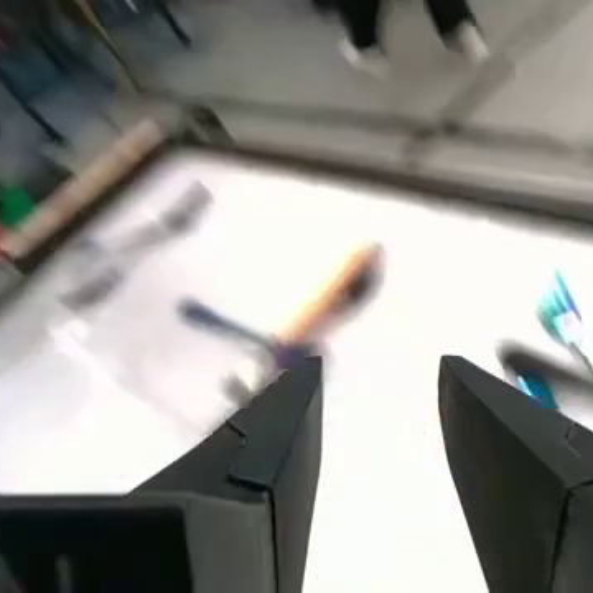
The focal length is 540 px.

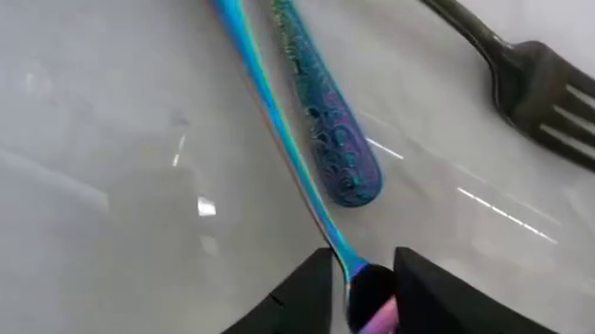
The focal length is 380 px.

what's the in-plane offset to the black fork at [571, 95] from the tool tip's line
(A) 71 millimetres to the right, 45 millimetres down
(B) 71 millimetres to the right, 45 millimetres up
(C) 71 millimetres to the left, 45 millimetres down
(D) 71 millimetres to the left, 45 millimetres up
(B) 71 millimetres to the right, 45 millimetres up
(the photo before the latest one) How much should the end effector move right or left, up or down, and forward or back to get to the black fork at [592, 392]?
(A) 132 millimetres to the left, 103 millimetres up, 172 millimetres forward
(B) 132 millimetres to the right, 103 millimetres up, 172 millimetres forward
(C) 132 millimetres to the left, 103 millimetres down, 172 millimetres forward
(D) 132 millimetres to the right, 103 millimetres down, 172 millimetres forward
(D) 132 millimetres to the right, 103 millimetres down, 172 millimetres forward
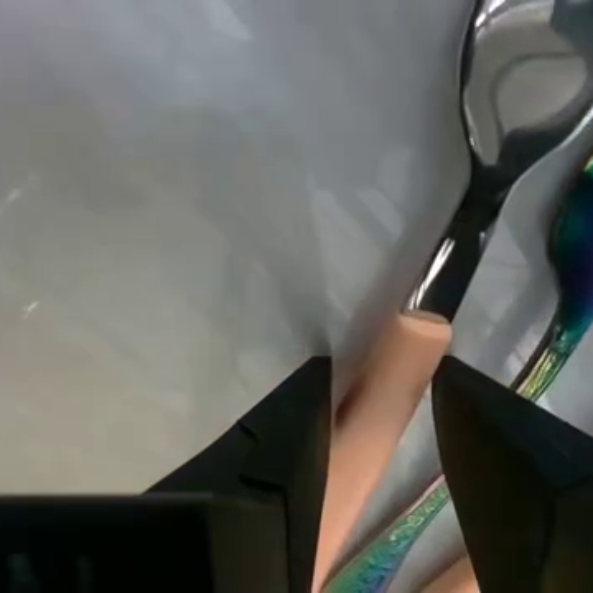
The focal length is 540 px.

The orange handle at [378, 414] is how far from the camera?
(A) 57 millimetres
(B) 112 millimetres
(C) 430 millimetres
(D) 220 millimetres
(B) 112 millimetres
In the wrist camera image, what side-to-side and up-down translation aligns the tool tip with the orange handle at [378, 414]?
3 millimetres to the left, 7 millimetres down
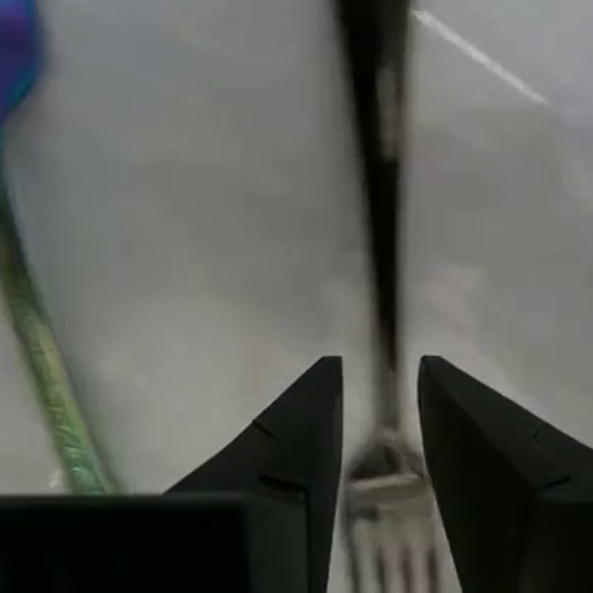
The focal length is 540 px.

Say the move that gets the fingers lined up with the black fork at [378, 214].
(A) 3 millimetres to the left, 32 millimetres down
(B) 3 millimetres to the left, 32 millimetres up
(B) 3 millimetres to the left, 32 millimetres up
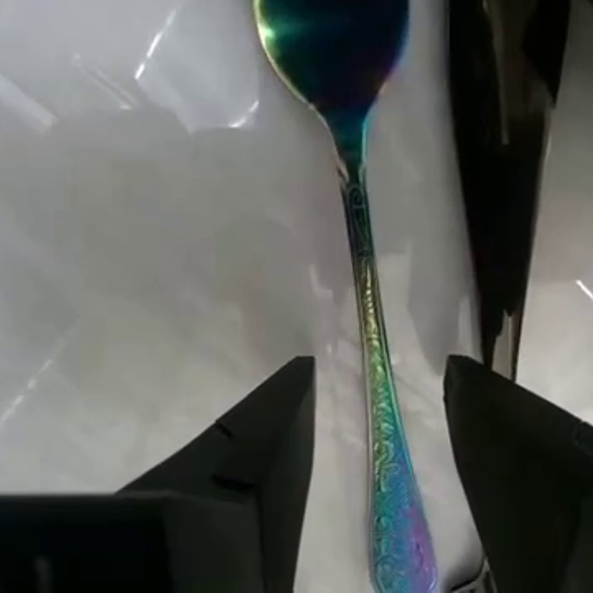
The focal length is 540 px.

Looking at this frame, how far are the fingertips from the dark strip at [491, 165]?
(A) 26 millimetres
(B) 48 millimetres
(B) 48 millimetres
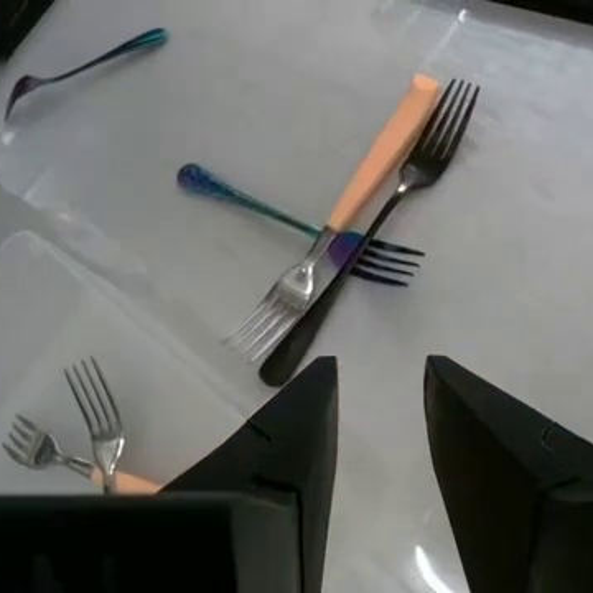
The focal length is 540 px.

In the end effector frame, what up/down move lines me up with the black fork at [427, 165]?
17 millimetres up
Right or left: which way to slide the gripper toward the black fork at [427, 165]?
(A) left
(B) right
(B) right
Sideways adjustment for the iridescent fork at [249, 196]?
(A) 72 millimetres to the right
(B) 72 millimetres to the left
(B) 72 millimetres to the left
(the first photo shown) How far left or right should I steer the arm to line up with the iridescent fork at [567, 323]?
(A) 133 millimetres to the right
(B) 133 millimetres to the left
(A) 133 millimetres to the right
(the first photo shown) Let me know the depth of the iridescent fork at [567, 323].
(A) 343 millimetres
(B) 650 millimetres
(A) 343 millimetres
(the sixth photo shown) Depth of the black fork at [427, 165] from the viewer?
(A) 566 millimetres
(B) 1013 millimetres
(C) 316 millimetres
(C) 316 millimetres
